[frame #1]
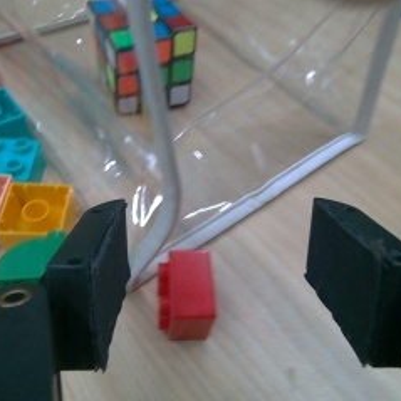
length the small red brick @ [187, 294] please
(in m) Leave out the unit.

0.041

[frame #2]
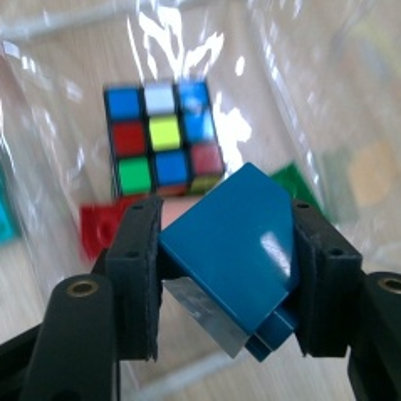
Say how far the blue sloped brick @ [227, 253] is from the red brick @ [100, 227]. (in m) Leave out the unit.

0.135

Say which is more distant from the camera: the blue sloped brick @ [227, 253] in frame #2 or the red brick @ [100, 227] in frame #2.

red brick

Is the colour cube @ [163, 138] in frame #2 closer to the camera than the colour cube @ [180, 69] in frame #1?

Yes.

